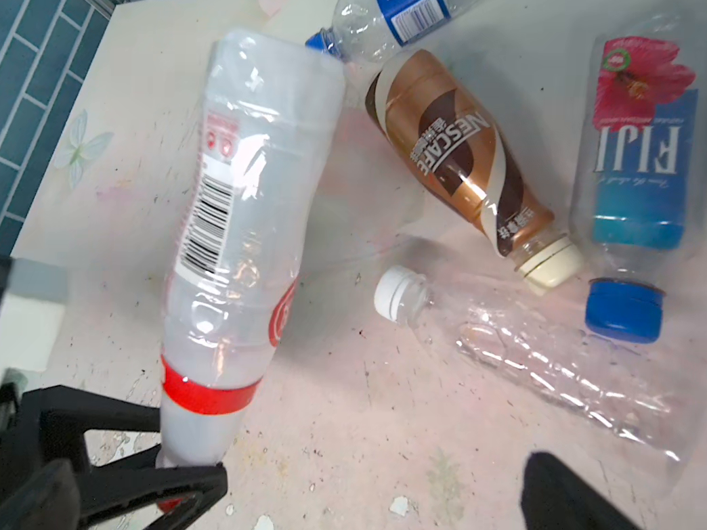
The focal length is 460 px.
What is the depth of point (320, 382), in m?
0.329
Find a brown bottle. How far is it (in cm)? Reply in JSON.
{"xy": [463, 160], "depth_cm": 27.0}
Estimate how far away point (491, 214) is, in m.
0.266
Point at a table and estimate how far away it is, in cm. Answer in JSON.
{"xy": [336, 428], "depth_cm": 31.3}
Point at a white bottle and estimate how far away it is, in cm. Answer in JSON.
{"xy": [244, 216], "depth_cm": 17.3}
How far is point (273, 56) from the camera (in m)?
0.162
